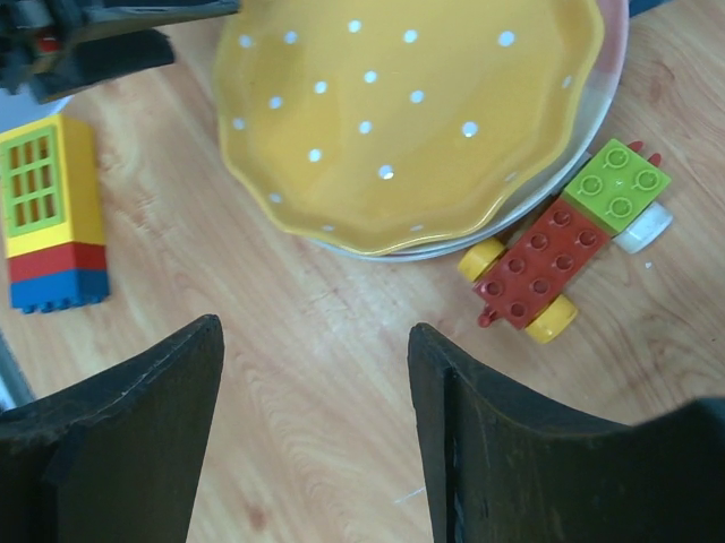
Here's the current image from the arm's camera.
How far away does pixel (655, 179) sit from the point where this was shot (cm)? Roughly is fine. Say it as you would aloud.
Twenty-two centimetres.
What's the distance between pixel (41, 130) and pixel (485, 25) (cm)? Roughly is fine. Say it as you would aloud.
Thirty-one centimetres.
Tell which is farther away: the yellow plate seen at (401, 112) or pixel (41, 130).
Pixel (41, 130).
Pixel (548, 225) — depth (cm)? Roughly is fine. Say it as you would aloud.
Twenty-five centimetres.
does pixel (122, 205) exceed 75 centimetres in distance from the camera
Answer yes or no.
No.
Is pixel (485, 25) nearer the camera than pixel (196, 285), or is it the reverse?
Pixel (485, 25).
Pixel (683, 136) is how far from the camera (cm)? Roughly is fine. Say it as you would aloud.
Twenty-six centimetres.
